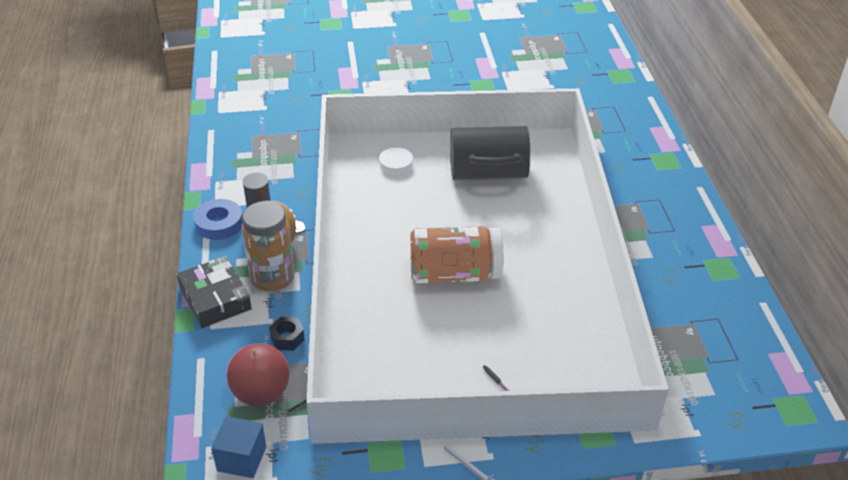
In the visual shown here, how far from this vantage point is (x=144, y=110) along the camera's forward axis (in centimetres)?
269.5

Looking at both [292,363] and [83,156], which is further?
[83,156]

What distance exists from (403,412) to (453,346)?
0.160 meters

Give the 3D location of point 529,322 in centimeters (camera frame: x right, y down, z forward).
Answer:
(13.6, 10.6, 125.4)

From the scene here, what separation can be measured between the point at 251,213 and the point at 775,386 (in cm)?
68.1

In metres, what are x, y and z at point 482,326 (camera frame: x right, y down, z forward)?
(0.075, 0.111, 1.249)

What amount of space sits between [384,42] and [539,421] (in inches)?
35.18

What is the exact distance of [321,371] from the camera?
1.193 m

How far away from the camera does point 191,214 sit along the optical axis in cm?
141.5

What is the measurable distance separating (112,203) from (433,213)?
1258mm

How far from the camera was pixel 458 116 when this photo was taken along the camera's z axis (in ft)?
5.065

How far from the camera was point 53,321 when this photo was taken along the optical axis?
2.105m

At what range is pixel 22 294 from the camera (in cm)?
216.6

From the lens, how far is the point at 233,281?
127.1cm

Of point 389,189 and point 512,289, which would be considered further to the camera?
point 389,189

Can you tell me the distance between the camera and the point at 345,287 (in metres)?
1.300

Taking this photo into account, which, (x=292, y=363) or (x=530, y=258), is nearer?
(x=292, y=363)
